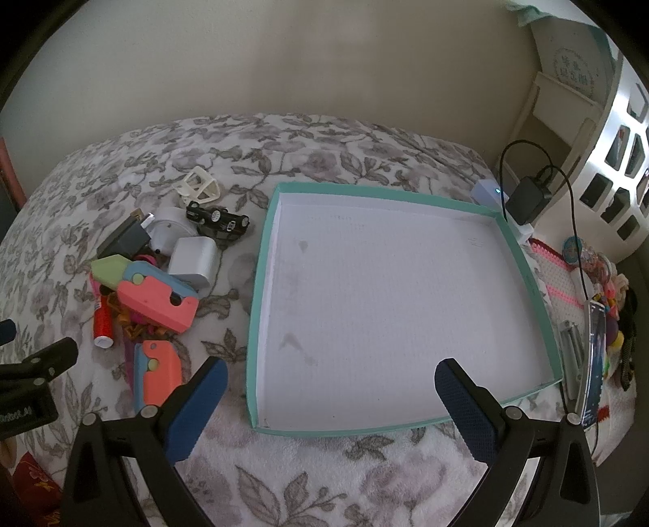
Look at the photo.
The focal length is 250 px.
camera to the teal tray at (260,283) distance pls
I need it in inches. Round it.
7in
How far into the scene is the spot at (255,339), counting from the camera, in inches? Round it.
6in
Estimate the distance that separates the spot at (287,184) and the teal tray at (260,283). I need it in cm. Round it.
12cm
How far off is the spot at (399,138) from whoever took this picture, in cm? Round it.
40cm
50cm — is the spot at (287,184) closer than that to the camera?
yes
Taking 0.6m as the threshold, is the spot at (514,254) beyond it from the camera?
no
